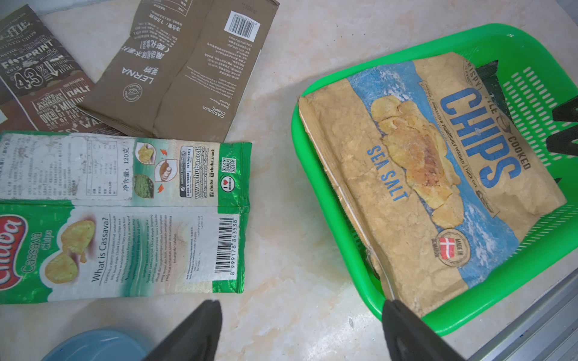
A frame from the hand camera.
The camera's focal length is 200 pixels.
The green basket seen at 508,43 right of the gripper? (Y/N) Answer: Y
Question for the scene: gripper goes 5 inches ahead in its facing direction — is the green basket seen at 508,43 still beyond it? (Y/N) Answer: Y
